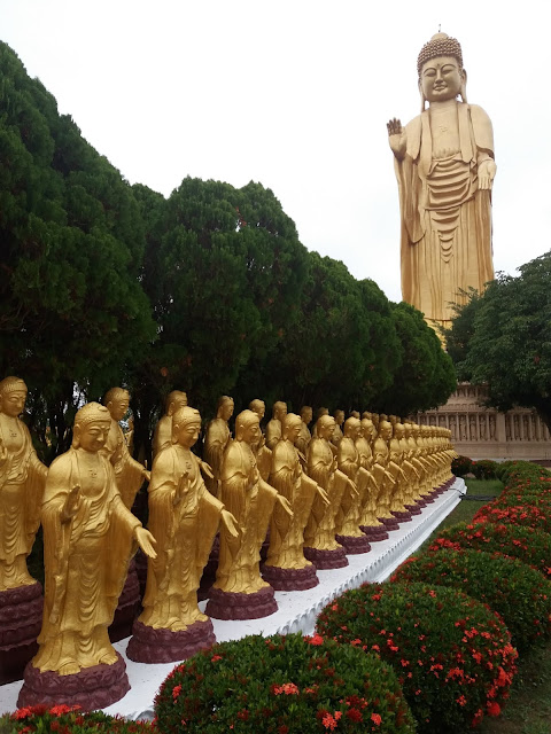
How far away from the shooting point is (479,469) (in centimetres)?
2056

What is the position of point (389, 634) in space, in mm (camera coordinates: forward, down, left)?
(3635, 1712, -729)

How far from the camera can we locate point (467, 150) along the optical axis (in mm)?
29250

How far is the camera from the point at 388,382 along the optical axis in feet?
36.7

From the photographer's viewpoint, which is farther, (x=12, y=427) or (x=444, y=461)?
(x=444, y=461)

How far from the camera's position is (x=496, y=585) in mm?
4699

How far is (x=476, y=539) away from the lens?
6.06 metres

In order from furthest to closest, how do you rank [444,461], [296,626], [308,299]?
[444,461]
[308,299]
[296,626]

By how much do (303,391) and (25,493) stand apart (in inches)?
225

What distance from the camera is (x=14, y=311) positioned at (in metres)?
4.36

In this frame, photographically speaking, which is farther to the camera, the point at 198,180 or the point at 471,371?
the point at 471,371

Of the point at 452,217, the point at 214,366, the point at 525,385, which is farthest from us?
the point at 452,217

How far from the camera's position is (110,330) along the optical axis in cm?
459

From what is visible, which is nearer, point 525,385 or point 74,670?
point 74,670

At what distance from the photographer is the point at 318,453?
294 inches

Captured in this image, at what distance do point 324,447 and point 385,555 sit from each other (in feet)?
5.69

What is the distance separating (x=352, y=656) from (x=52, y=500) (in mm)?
2044

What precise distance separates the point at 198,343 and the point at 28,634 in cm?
315

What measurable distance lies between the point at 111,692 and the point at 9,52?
470 cm

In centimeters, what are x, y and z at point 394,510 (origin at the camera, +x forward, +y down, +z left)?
(1054, 267, -220)

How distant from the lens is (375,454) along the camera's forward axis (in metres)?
9.65

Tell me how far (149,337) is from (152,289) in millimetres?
1666

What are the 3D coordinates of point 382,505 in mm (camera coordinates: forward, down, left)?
(9852, 2394, -1858)
